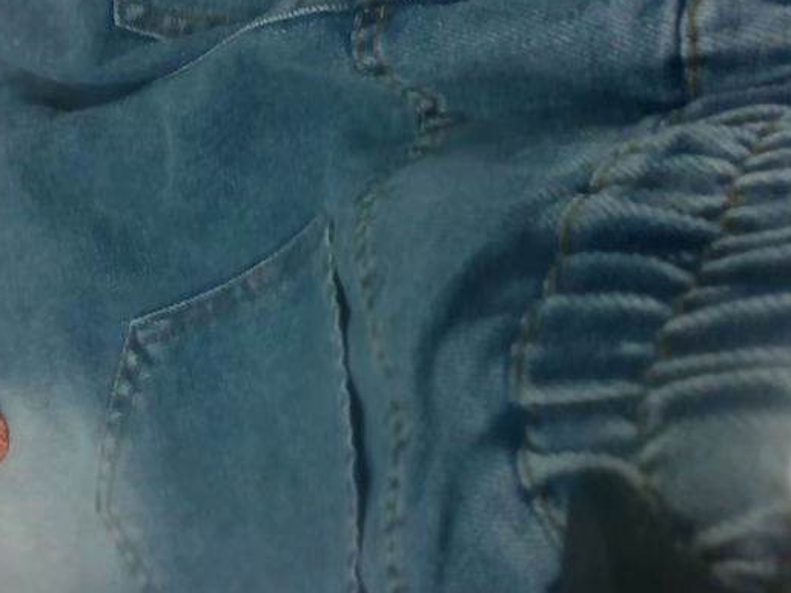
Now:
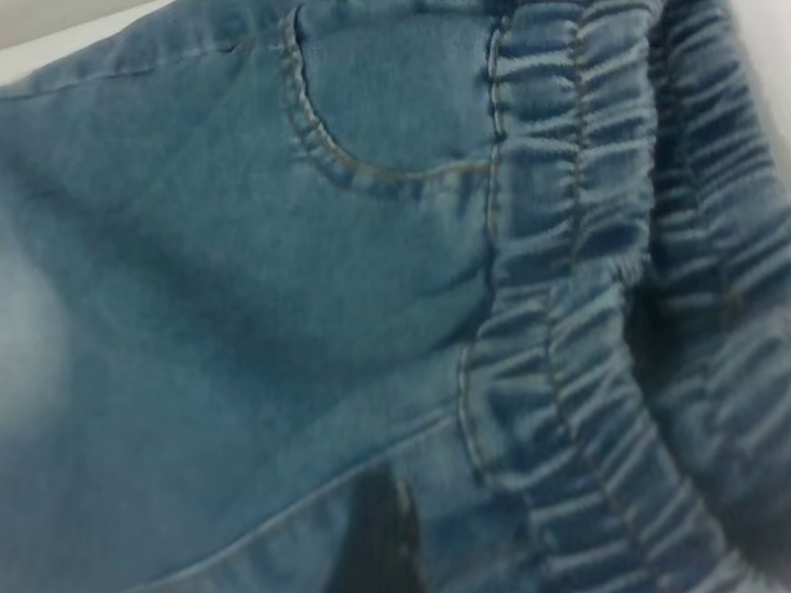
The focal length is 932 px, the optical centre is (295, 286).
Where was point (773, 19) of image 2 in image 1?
out of view
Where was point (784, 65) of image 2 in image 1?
out of view
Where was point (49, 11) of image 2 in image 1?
out of view
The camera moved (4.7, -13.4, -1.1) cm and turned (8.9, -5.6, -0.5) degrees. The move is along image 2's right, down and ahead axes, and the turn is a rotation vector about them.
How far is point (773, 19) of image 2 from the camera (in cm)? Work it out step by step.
In image 1: out of view, so can't triangulate
Estimated depth ≈ 27.1 cm
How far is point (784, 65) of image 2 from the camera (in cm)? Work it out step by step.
In image 1: out of view, so can't triangulate
Estimated depth ≈ 26.7 cm
